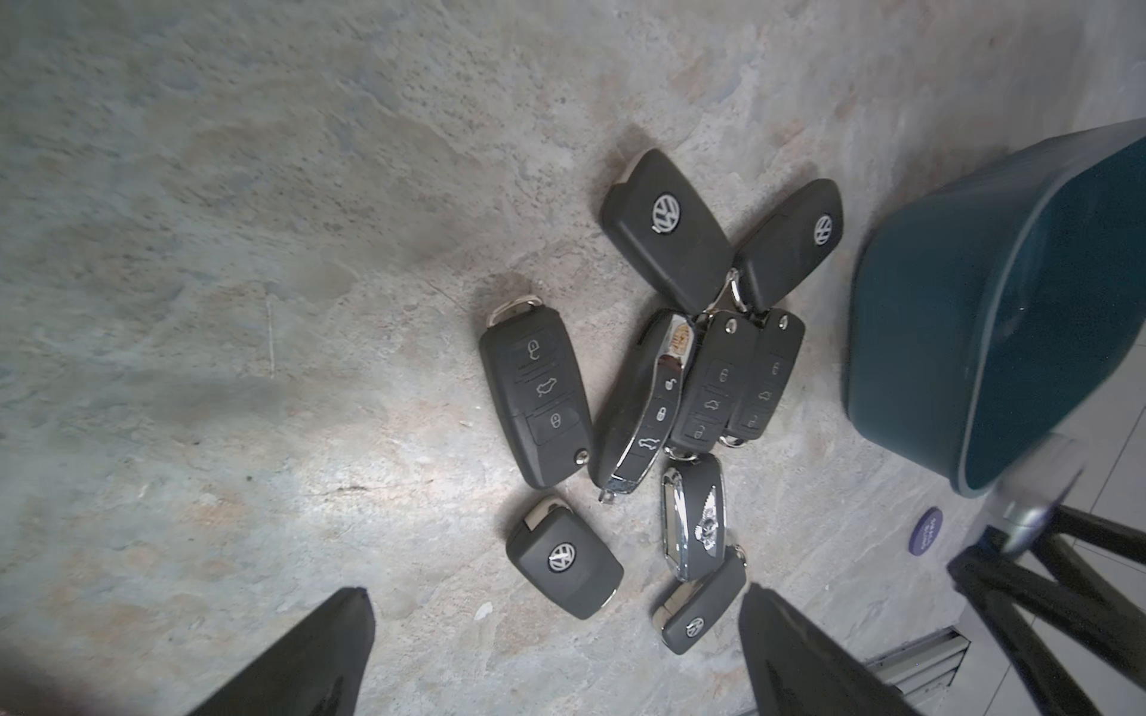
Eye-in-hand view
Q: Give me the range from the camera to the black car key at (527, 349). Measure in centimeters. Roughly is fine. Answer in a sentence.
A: In camera coordinates, the black car key at (527, 349) has a depth of 14 centimeters.
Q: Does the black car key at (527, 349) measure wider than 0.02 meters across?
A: Yes.
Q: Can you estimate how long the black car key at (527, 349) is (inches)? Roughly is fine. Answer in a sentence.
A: The maximum extent of the black car key at (527, 349) is roughly 3 inches.
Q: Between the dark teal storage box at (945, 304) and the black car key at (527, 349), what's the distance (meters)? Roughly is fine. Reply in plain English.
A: Straight-line distance, the dark teal storage box at (945, 304) to the black car key at (527, 349): 0.20 meters.
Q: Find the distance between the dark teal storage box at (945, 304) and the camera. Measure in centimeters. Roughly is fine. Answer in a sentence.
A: Relative to the camera, the dark teal storage box at (945, 304) sits at a depth of 19 centimeters.
